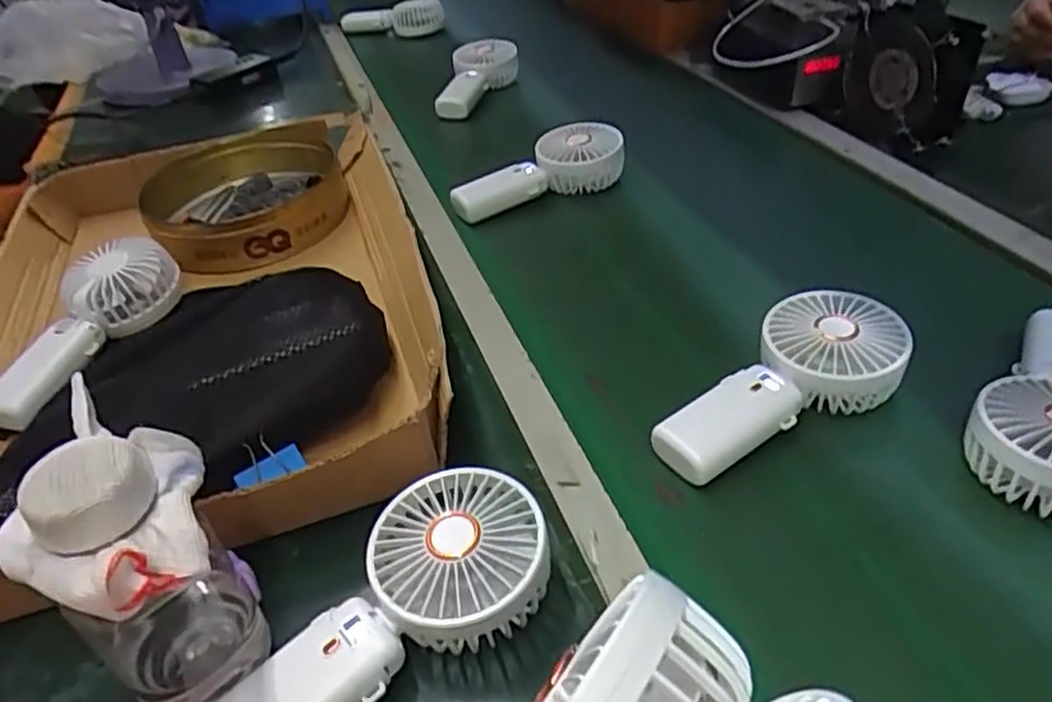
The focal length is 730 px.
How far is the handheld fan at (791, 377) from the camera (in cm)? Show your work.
Edges: (650, 440), (907, 323)
Physical size ≈ 18.1 cm
Apparent size = sqrt((907 - 650)^2 + (440 - 323)^2) = 282 px
Distance from the camera = focal length * physical size / apparent size = 730 * 18.1 / 282 = 46.9 cm
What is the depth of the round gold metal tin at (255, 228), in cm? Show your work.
Edges: (149, 235), (343, 172)
Physical size ≈ 20.4 cm
Apparent size = sqrt((343 - 149)^2 + (235 - 172)^2) = 204 px
Distance from the camera = focal length * physical size / apparent size = 730 * 20.4 / 204 = 73.0 cm
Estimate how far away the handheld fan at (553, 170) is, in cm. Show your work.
Edges: (449, 193), (624, 147)
Physical size ≈ 19.0 cm
Apparent size = sqrt((624 - 449)^2 + (193 - 147)^2) = 181 px
Distance from the camera = focal length * physical size / apparent size = 730 * 19.0 / 181 = 76.6 cm
